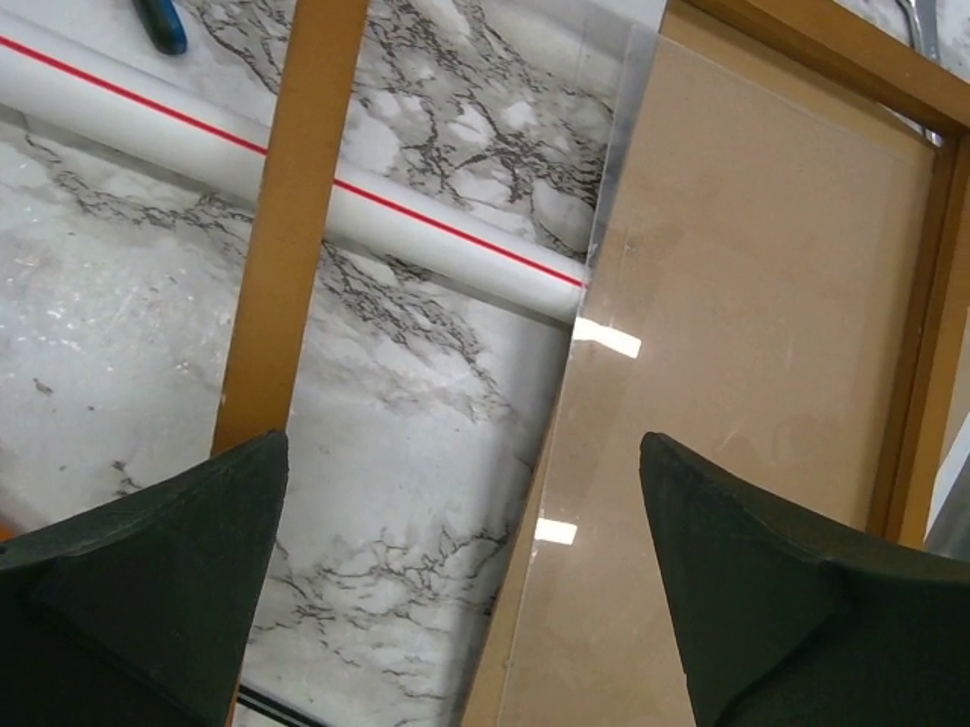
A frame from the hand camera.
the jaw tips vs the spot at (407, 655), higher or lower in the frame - higher
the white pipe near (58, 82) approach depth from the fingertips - 88 mm
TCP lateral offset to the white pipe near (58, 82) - left: 115 mm
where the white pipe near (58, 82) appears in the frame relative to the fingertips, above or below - above
